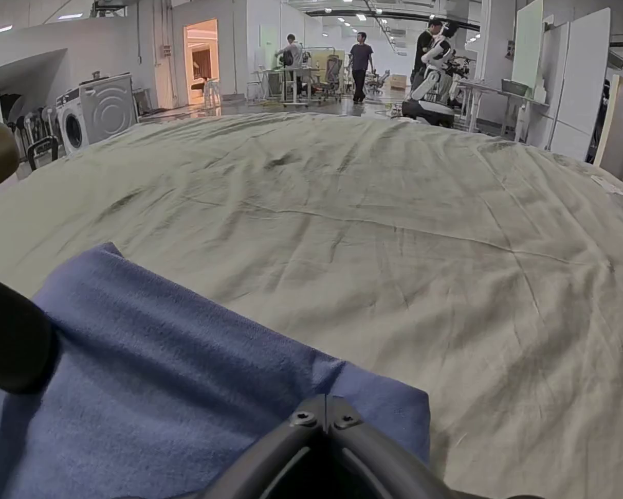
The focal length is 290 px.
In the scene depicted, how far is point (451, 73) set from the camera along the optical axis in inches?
122.49

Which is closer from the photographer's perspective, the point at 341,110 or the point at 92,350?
the point at 92,350

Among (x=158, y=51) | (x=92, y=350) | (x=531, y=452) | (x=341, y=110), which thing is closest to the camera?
(x=531, y=452)

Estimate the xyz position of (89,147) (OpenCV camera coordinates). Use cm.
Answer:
(-80.2, -38.3, 82.2)

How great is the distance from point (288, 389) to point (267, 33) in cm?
804.8

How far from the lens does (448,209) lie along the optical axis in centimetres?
31.0

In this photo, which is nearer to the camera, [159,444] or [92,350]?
[159,444]

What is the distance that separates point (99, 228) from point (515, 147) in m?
0.969

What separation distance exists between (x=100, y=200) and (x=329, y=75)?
6.287 meters

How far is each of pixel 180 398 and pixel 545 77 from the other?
4322 mm

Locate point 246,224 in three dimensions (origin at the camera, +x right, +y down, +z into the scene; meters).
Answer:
(-0.062, -0.024, 0.275)

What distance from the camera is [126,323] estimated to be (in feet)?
0.451

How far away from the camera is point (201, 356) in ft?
0.436

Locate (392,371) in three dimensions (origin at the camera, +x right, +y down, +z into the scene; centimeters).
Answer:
(4.3, 6.5, 14.3)

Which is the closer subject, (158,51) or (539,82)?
(539,82)

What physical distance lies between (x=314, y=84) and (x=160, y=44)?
410.9cm

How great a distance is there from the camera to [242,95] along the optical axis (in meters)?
6.384

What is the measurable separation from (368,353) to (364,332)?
16 mm

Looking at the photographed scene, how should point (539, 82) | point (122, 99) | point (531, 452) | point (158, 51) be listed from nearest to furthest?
point (531, 452), point (122, 99), point (539, 82), point (158, 51)

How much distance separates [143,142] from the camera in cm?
68.8

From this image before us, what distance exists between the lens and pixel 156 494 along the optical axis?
8.6cm

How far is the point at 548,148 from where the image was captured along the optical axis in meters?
2.493

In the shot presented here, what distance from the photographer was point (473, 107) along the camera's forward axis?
11.253ft
